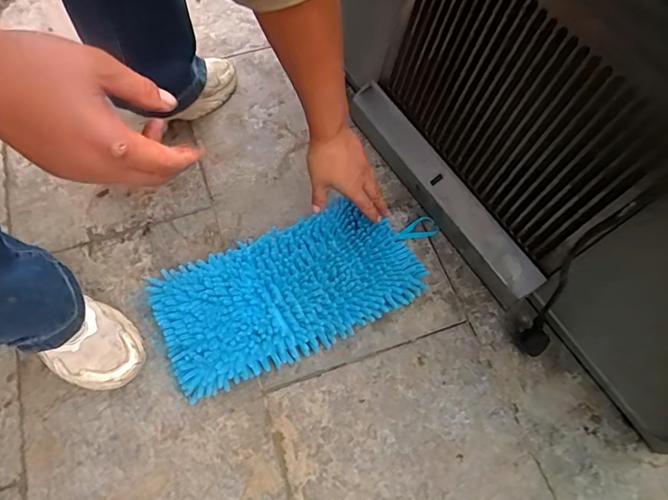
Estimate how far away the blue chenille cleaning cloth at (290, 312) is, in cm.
61.8
